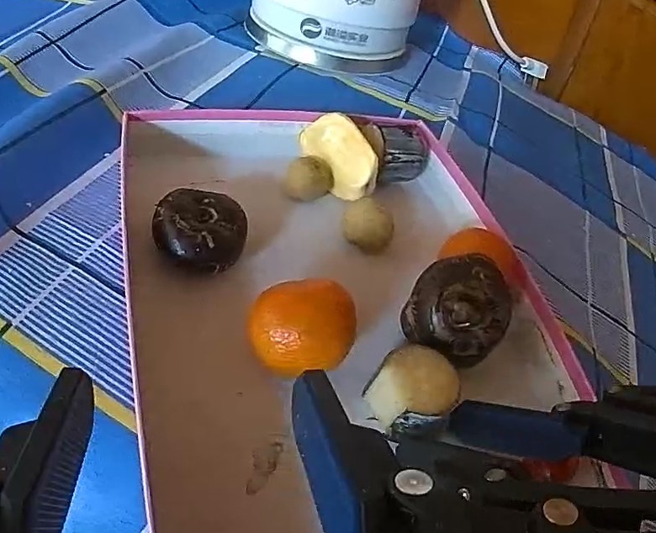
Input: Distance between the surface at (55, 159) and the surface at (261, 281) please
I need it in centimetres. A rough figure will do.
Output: 13 cm
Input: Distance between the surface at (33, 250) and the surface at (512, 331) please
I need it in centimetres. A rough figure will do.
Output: 24 cm
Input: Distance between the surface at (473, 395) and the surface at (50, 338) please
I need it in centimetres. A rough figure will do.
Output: 19 cm
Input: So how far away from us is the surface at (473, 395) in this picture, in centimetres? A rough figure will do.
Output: 23 cm
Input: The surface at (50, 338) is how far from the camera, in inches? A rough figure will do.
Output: 7 in
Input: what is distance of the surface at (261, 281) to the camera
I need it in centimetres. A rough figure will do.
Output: 24 cm
